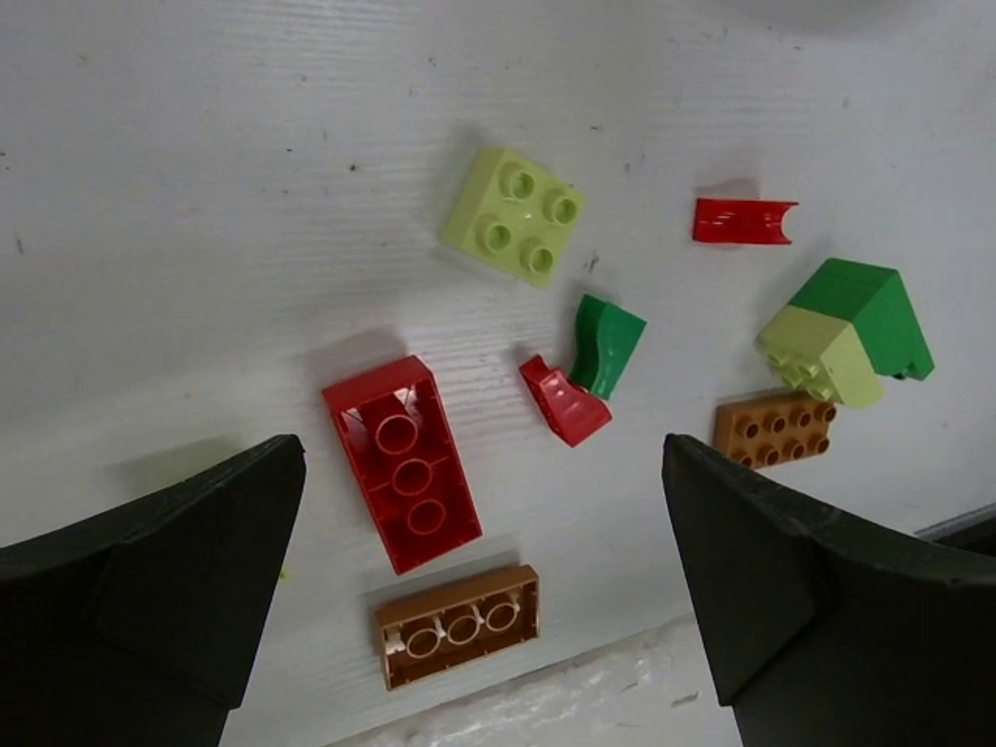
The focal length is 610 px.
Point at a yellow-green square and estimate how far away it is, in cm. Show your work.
Location: (514, 218)
Edges: (464, 189), (569, 240)
Apparent size = √((569 − 464)² + (240 − 189)²) = 117 px
True size ≈ 3.5 cm
Distance = focal length × true size / apparent size = 610 × 3.5 / 117 = 18.2 cm
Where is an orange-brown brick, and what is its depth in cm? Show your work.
Location: (766, 431)
Edges: (769, 396), (781, 463)
Apparent size = √((781 − 769)² + (463 − 396)²) = 68 px
True size ≈ 3.2 cm
Distance = focal length × true size / apparent size = 610 × 3.2 / 68 = 28.7 cm
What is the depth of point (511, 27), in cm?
17.9
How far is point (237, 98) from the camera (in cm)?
15.7
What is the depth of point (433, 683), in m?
0.25
